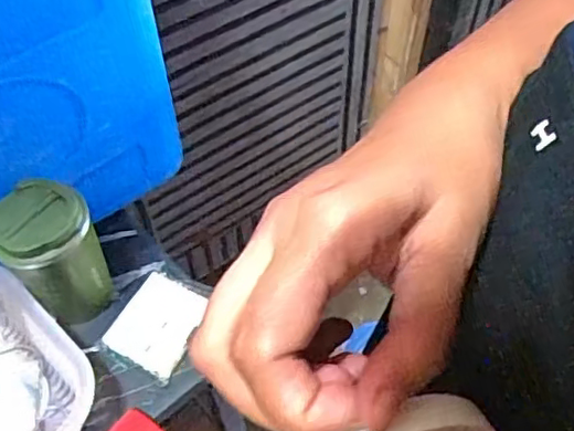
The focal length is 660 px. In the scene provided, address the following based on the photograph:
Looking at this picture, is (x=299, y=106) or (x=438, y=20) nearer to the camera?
(x=438, y=20)

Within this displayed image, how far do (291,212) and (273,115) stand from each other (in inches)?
42.04

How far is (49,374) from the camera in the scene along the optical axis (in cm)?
62.8

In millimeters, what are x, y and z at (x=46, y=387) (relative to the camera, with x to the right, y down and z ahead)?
(-222, 159, 621)

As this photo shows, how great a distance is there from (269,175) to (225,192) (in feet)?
0.358

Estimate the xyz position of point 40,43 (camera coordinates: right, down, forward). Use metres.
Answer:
(-0.194, -0.135, 0.527)

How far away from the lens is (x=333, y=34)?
3.840ft

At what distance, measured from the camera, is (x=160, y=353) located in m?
0.631

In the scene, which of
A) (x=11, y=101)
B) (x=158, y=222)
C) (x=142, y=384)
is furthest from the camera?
(x=158, y=222)

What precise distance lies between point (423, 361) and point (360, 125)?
125.0 cm

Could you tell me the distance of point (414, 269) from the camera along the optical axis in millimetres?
197

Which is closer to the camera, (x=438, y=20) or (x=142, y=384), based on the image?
(x=142, y=384)

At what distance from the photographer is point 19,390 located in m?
0.619

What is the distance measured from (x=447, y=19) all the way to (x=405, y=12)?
0.120m

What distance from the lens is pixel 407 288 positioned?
19.3 centimetres

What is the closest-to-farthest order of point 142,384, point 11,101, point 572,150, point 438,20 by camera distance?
point 572,150 < point 11,101 < point 142,384 < point 438,20

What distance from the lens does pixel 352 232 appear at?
181 mm

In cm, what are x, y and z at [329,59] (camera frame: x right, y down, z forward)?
(7.8, -28.7, 121.6)

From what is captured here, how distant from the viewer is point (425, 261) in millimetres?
197

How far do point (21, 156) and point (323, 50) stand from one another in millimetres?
711

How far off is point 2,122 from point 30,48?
7.1cm

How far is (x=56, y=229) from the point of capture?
564 millimetres

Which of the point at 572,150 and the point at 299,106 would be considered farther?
the point at 299,106
